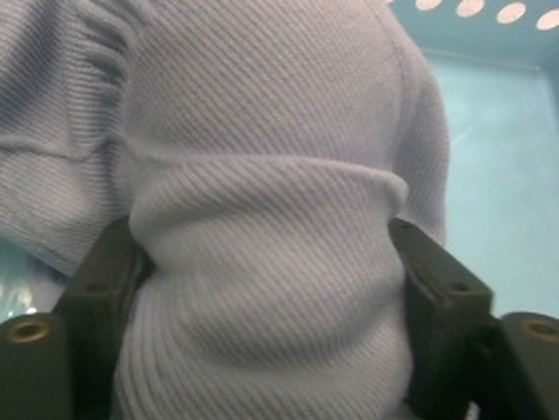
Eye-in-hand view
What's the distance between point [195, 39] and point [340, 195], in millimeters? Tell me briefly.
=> From point [195, 39] to point [340, 195] it is 29 millimeters.
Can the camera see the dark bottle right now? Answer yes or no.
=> no
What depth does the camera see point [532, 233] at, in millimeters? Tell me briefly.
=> The scene depth at point [532, 233] is 164 millimeters.
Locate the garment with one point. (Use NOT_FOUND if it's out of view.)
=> [241, 127]
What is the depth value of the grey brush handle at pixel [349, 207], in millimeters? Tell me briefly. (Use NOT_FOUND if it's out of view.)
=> NOT_FOUND
